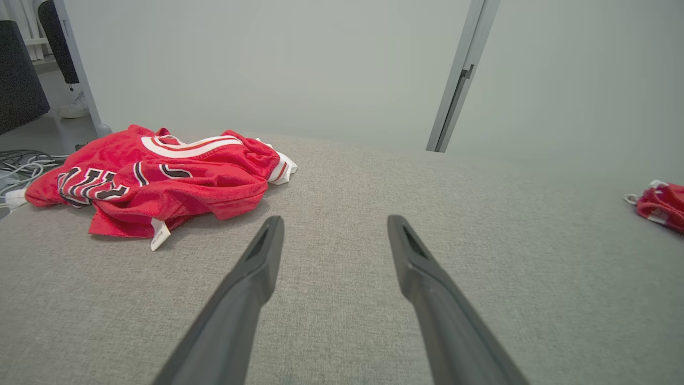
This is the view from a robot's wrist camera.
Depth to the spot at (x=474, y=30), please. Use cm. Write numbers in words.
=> fifty-five centimetres
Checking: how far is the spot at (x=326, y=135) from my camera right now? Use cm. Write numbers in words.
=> sixty-eight centimetres
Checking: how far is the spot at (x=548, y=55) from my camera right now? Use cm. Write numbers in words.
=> fifty-seven centimetres
